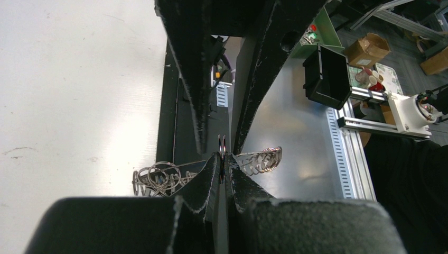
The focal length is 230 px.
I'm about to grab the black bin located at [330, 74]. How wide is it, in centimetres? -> 14.8 cm
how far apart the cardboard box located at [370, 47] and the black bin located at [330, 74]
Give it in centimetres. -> 202.6 cm
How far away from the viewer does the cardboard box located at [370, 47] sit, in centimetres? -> 233.0 cm
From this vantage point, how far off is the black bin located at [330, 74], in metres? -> 0.773 m
